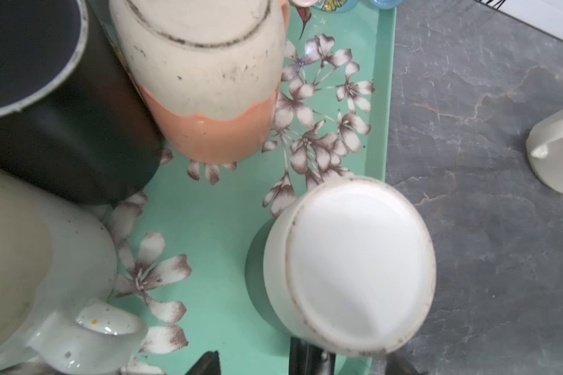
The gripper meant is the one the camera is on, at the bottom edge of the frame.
Tell me how far the end effector's fingertips are from the green tray at (215, 229). Answer in a sentence.
The green tray at (215, 229) lies roughly 12.3cm from the fingertips.
Should the arm shift up or down, in the image from its camera, to be aimed at the mug at (355, 269)? Answer in a sentence.
In my own camera frame, to point at the mug at (355, 269) I have to go up.
The mug at (355, 269): still ahead of the fingertips after they advance 0.85cm in the direction they face? (yes/no)
Yes
Determine the left-right offset of the mug at (355, 269) from the fingertips. Answer in a sentence.
Lining my fingers up with the mug at (355, 269) takes a sideways move of 2.2cm to the right.
